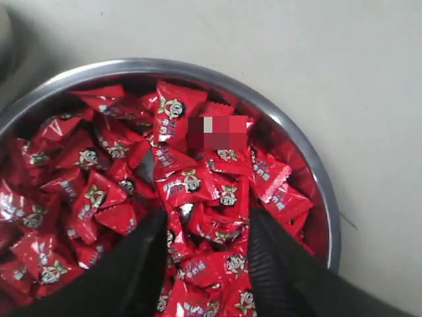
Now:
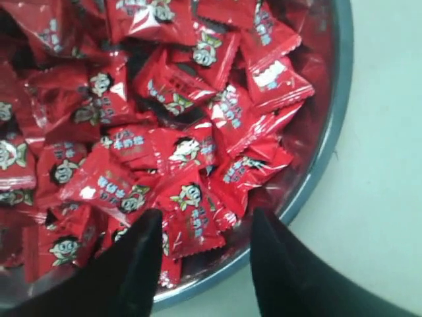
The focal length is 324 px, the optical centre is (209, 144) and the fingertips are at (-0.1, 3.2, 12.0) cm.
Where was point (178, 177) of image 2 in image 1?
[236, 286]
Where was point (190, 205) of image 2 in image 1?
[250, 309]
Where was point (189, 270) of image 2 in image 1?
out of view
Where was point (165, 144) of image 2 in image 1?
[220, 264]
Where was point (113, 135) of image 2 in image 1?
[184, 268]
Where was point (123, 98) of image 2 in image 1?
[183, 243]
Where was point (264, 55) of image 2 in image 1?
[268, 187]
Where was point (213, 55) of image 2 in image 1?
[234, 197]
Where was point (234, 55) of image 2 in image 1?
[248, 192]
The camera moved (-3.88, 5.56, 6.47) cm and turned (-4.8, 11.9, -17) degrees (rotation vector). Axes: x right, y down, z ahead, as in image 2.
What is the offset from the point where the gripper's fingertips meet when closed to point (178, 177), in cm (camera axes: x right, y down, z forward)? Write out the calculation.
Match in image 1: (236, 286)
Lens distortion: small
Without the rotation = (236, 286) rotated by (4.8, -11.9, 17) degrees = (131, 249)
Disparity in y = 249 - 177 = 72 px
Pixels from centre = 249 - 144 = 105 px
Depth = (focal length * move down - pixels from centre * move ahead) / disparity = (324 * 5.56 - 105 * 6.47) / 72 = (1801.44 - 679.35) / 72 = 1122.09 / 72 = 15.6 cm
Right of the camera = (x - centre x) * depth / focal length = (178 - 209) * 15.6 / 324 = -1.5 cm
Down from the camera = (y - centre y) * depth / focal length = (177 - 144) * 15.6 / 324 = 1.6 cm
From the fingertips = (right, down, depth) - fingertips = (-1.5, 1.6, 15.6) - (-0.1, 3.2, 12.0) = (-1.4, -1.6, 3.6) cm
Between the fingers? no
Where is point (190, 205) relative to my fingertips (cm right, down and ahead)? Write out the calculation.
Match in image 1: (250, 309)
Lens distortion: small
Without the rotation = (250, 309) rotated by (4.8, -11.9, 17) degrees = (138, 273)
Disparity in y = 273 - 205 = 68 px
Pixels from centre = 273 - 144 = 129 px
Depth = (focal length * move down - pixels from centre * move ahead) / disparity = (324 * 5.56 - 129 * 6.47) / 68 = (1801.44 - 834.63) / 68 = 966.81 / 68 = 14.2 cm
Right of the camera = (x - centre x) * depth / focal length = (190 - 209) * 14.2 / 324 = -0.8 cm
Down from the camera = (y - centre y) * depth / focal length = (205 - 144) * 14.2 / 324 = 2.7 cm
From the fingertips = (right, down, depth) - fingertips = (-0.8, 2.7, 14.2) - (-0.1, 3.2, 12.0) = (-0.7, -0.5, 2.2) cm
Between the fingers? no
